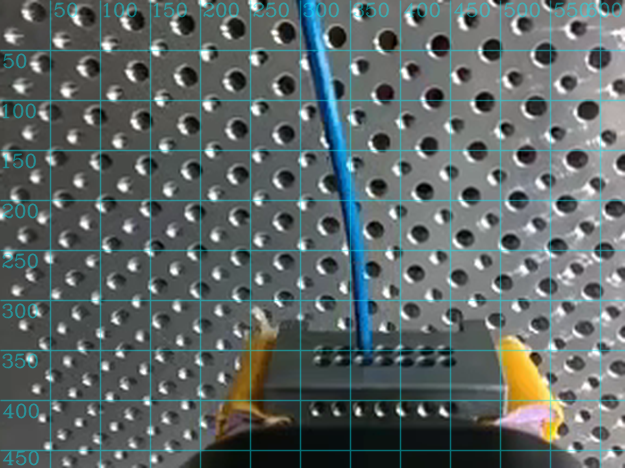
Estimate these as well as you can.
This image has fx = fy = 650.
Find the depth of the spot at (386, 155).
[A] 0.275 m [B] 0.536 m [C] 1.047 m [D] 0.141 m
A
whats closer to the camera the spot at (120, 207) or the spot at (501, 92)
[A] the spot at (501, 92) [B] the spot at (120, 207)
A
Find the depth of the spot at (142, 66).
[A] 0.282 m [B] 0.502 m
A
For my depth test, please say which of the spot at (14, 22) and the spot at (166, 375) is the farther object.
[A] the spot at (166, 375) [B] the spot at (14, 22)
A
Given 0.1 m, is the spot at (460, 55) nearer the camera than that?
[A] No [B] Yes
A
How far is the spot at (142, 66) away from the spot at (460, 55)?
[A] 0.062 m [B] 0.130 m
B
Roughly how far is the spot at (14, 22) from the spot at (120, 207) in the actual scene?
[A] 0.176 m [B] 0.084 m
B
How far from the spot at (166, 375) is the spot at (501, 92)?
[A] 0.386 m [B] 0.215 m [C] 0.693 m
B
